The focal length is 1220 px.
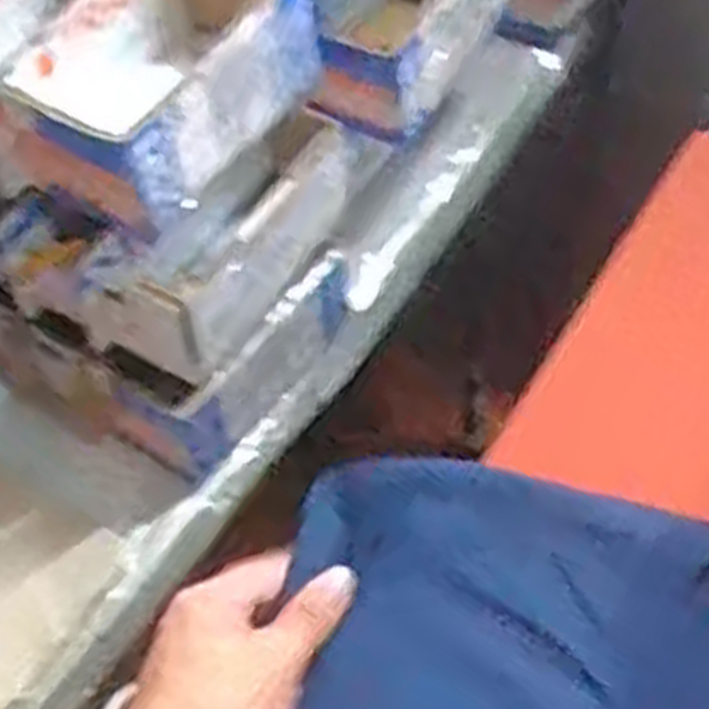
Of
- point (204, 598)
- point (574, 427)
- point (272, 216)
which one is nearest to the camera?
point (204, 598)

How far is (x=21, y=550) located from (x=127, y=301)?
17.3 centimetres

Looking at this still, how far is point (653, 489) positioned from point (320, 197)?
0.257 meters

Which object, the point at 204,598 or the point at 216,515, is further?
the point at 216,515

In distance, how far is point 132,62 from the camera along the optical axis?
2.300 feet

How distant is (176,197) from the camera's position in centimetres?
63.2

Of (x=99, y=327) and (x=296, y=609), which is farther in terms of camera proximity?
(x=99, y=327)

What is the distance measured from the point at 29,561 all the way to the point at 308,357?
21.2 cm

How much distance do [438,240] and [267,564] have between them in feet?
1.330

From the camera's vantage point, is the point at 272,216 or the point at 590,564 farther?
the point at 272,216

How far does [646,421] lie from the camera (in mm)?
598

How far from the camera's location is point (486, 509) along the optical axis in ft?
1.776

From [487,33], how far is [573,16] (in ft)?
0.438

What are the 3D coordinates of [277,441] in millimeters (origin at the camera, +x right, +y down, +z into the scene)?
(-50, 57, 789)

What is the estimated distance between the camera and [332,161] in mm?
704

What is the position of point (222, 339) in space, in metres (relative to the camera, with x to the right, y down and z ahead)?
(-0.073, -0.009, 0.676)

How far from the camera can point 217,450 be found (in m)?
0.730

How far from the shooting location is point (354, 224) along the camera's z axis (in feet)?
2.769

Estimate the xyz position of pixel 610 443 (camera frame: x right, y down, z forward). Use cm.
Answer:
(12.4, 4.3, 59.4)

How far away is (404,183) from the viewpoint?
85.3 centimetres

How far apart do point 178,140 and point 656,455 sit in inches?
11.08

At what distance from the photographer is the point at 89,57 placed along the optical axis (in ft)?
2.198

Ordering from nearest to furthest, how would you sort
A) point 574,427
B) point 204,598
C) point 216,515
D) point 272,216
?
point 204,598
point 574,427
point 272,216
point 216,515
